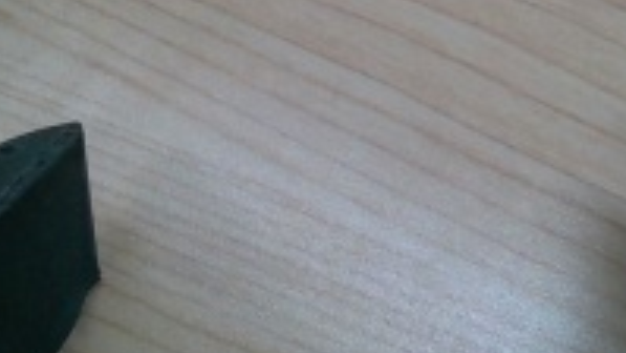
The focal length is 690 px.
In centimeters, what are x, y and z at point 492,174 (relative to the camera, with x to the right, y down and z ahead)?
(2.8, 0.0, 10.7)

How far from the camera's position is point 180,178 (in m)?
0.11

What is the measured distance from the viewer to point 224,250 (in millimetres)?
103

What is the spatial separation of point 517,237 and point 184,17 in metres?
0.07

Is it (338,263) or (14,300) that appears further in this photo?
(338,263)

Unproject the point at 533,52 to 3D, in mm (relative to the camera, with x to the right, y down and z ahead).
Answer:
(38, -21, 117)

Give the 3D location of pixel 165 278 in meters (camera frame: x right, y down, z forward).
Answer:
(-0.022, 0.015, 0.101)

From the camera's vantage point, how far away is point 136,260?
0.336ft

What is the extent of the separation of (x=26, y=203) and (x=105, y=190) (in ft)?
0.12

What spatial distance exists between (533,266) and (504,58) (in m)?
0.04

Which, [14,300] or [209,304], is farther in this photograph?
[209,304]

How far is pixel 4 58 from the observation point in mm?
116

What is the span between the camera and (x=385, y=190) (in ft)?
0.35

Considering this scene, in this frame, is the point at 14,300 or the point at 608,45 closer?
the point at 14,300

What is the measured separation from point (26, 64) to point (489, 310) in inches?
3.35

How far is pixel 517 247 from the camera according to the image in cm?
10.3

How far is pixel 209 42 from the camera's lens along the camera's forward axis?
0.12 metres

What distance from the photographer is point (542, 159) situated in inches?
4.27

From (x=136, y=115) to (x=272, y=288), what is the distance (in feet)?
0.12

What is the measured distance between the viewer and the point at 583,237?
0.340 feet
